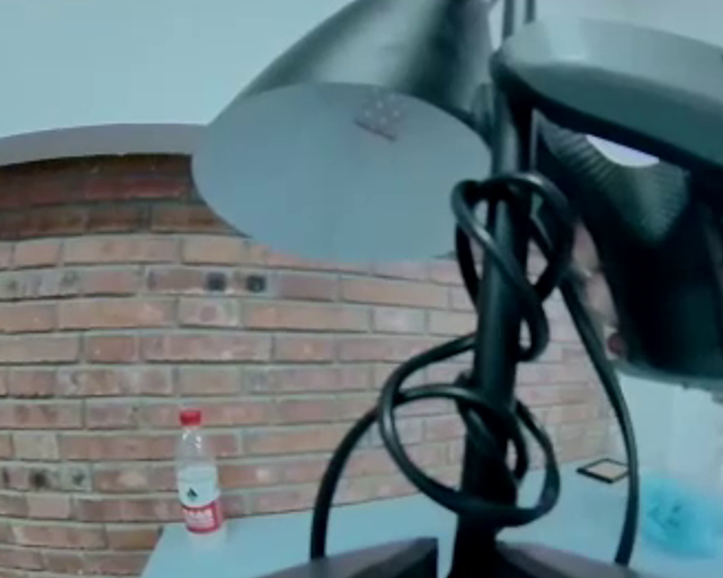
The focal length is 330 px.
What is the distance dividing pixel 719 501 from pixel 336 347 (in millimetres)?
922

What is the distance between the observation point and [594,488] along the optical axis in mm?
544

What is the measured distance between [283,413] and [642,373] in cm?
61.4

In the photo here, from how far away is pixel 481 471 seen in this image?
81mm

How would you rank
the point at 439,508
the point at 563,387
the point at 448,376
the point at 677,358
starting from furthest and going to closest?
the point at 563,387
the point at 448,376
the point at 439,508
the point at 677,358

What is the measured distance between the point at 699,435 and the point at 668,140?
52.07 inches

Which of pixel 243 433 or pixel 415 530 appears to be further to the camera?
pixel 243 433

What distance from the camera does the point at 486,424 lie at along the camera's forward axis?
0.084 metres

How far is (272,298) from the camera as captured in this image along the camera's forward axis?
0.646 meters

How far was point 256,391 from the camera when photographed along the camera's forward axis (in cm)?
60.9

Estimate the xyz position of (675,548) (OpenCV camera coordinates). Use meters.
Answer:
(0.482, 0.384, 0.260)

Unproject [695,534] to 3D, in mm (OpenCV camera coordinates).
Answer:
(511, 357, 251)

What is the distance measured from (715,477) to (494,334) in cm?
162.8

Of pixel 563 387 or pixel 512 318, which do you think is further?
pixel 563 387

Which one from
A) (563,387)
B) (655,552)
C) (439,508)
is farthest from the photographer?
(563,387)

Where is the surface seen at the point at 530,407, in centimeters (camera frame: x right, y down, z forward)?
(42.8, 29.1, 73.7)

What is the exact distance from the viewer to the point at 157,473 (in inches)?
21.21

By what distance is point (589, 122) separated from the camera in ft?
0.236

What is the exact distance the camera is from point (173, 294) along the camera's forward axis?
60.8 cm

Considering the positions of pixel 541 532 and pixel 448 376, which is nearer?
pixel 541 532

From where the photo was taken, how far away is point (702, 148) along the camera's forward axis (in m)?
0.061

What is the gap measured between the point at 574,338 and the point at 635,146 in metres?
0.920

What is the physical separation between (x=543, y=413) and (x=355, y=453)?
0.513 meters
